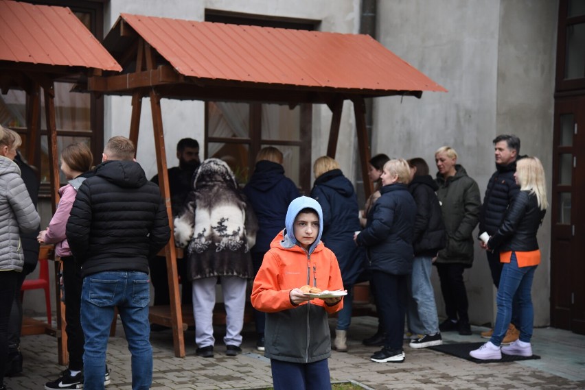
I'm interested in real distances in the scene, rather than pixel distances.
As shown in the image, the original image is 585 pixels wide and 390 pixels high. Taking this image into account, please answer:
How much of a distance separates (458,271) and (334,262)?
4.74 meters

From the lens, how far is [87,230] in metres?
5.58

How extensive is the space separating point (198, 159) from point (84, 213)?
3.67 metres

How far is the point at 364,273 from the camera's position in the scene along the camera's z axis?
856 cm

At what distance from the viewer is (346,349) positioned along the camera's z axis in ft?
27.6

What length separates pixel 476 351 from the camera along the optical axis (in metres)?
7.97

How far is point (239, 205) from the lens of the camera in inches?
316

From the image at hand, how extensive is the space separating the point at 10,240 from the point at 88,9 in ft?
15.6

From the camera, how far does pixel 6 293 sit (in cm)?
604

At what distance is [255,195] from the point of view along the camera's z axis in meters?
8.36

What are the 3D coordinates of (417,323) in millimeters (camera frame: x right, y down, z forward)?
(1215, 1245, 8828)

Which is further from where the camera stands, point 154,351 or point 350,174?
point 350,174

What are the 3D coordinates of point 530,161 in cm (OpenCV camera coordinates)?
(201, -28, 769)

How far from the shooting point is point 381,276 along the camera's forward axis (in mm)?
7879

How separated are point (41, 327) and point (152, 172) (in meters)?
2.99

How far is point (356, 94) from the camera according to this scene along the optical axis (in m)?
9.23

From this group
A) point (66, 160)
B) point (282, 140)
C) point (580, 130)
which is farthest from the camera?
point (282, 140)

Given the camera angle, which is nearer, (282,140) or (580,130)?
(580,130)

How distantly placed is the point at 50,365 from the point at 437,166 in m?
4.86

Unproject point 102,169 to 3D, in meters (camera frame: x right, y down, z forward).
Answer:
(-1.20, -0.16, 5.74)

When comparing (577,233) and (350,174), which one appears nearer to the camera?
(577,233)

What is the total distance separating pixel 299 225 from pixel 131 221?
4.71ft

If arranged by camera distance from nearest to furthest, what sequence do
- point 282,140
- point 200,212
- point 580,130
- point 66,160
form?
point 66,160 < point 200,212 < point 580,130 < point 282,140
